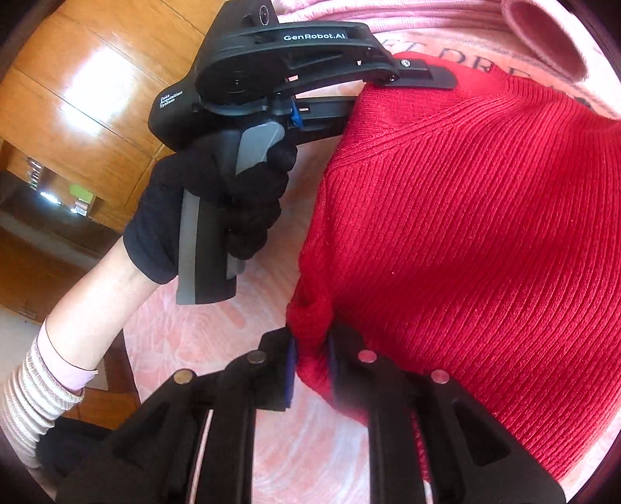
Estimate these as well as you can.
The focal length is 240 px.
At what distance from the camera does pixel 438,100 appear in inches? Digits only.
4.3
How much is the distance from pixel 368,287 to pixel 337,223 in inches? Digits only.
1.5
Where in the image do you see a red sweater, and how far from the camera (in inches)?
466,233, 3.8 inches
